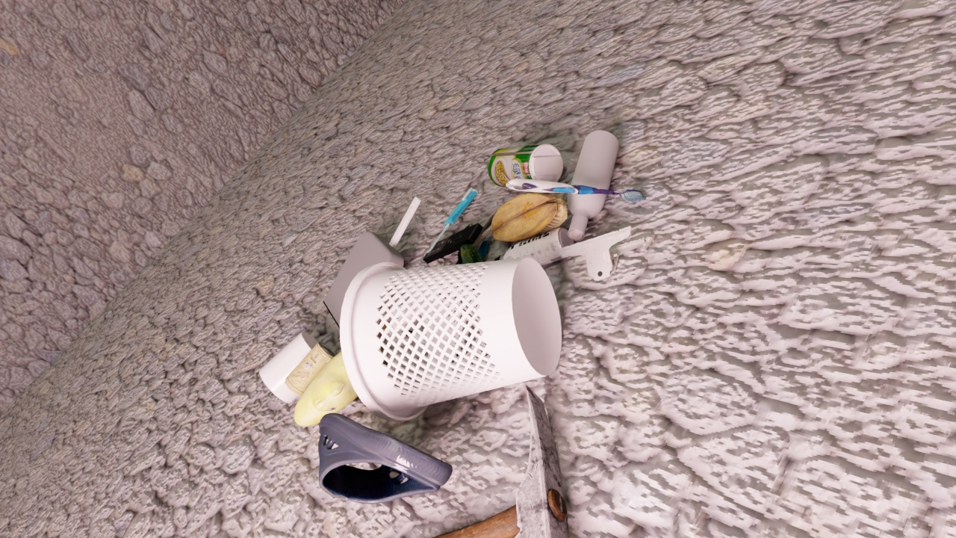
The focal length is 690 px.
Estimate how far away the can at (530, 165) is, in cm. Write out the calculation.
Edges: (487, 168), (563, 161)
True size across the view ≈ 12.2 cm
Size in the image = √((563 − 487)² + (168 − 161)²) = 76 px
Distance = focal length × true size / size in the image = 690 × 12.2 / 76 = 110.8 cm
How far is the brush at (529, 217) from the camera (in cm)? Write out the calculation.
Edges: (490, 227), (565, 202)
True size across the view ≈ 11.2 cm
Size in the image = √((565 − 490)² + (227 − 202)²) = 79 px
Distance = focal length × true size / size in the image = 690 × 11.2 / 79 = 97.8 cm
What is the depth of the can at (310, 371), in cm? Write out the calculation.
Edges: (324, 348), (290, 389)
True size across the view ≈ 8.3 cm
Size in the image = √((324 − 290)² + (389 − 348)²) = 53 px
Distance = focal length × true size / size in the image = 690 × 8.3 / 53 = 108.1 cm
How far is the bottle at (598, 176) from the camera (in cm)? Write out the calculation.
Edges: (606, 131), (573, 240)
True size across the view ≈ 15.9 cm
Size in the image = √((606 − 573)² + (240 − 131)²) = 114 px
Distance = focal length × true size / size in the image = 690 × 15.9 / 114 = 96.2 cm
